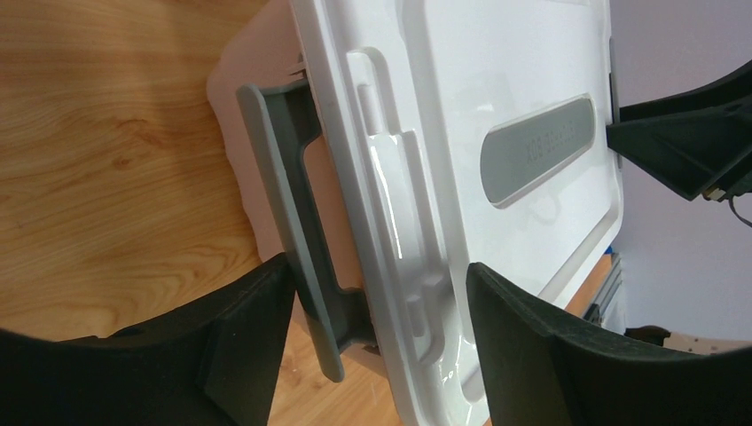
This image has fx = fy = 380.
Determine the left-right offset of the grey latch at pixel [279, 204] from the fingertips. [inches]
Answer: Just about 1.2 inches to the left.
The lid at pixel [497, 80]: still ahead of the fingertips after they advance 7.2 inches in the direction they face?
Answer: Nope
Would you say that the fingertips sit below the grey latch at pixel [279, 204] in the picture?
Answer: Yep.
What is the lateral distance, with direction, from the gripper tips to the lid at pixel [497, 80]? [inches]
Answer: About 2.0 inches to the right.
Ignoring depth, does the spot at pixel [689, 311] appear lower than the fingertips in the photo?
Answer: Yep.
